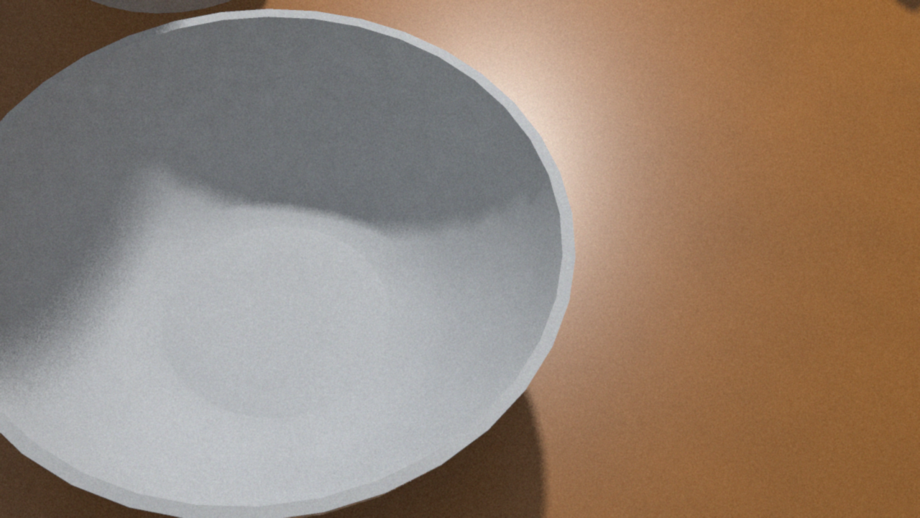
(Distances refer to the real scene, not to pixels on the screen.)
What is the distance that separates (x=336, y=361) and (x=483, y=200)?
56mm

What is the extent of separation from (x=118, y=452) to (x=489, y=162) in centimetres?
11.5

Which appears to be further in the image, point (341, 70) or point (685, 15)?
point (685, 15)

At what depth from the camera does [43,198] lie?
0.273m

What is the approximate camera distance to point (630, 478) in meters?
0.268

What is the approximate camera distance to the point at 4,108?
0.324 m

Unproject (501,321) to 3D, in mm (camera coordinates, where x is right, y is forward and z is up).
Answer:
(10, 266, -15)

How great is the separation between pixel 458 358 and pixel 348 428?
32 mm

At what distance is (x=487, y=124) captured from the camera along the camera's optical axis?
28.3 centimetres

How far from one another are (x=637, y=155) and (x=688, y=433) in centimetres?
9.2

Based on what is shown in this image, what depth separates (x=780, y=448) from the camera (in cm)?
27.5

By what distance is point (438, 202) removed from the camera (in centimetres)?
29.5

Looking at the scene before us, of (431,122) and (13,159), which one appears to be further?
(431,122)

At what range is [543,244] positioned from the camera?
0.263 metres

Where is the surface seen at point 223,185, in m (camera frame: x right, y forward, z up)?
(-0.065, 0.302, 0.020)

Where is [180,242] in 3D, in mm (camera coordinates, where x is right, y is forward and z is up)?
(-75, 295, 4)

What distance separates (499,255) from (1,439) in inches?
5.07

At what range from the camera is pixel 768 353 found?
0.956 ft

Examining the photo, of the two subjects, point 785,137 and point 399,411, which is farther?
point 785,137

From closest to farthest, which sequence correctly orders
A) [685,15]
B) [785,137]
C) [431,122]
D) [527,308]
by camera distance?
[527,308] < [431,122] < [785,137] < [685,15]

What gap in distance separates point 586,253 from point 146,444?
12.8 cm

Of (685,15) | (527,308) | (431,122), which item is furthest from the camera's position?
(685,15)

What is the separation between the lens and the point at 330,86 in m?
0.300
